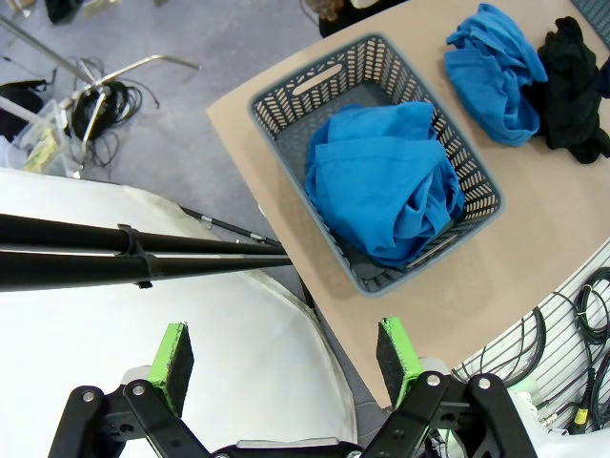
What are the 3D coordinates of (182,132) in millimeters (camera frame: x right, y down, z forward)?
(-585, -470, 1553)

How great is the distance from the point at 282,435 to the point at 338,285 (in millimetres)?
367

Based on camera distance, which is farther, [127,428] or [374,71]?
[374,71]

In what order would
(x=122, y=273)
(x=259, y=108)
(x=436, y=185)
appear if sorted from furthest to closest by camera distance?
(x=259, y=108) → (x=436, y=185) → (x=122, y=273)

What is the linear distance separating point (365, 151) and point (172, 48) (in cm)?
169.0

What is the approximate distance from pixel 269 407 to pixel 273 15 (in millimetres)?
1714

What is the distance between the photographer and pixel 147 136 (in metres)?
1.578

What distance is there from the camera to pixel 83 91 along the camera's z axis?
154.2 cm

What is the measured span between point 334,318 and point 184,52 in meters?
1.651

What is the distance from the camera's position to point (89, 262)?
0.775 feet

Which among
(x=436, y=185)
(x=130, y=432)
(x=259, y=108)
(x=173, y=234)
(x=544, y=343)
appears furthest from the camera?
(x=173, y=234)

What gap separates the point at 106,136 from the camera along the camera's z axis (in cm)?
161.2

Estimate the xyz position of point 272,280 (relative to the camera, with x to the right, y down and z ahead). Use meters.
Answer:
(-0.131, 0.204, 1.403)

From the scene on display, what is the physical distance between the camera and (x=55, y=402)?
1.121ft

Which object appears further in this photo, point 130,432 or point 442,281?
point 442,281

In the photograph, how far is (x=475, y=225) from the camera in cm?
40.7

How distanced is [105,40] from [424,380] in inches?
93.87

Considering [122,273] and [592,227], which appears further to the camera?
[592,227]

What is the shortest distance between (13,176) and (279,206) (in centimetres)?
93.6

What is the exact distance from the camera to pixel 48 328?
43.0 centimetres

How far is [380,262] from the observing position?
0.484 m

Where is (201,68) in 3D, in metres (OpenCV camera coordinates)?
(-0.517, -0.813, 1.564)

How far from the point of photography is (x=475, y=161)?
15.84 inches
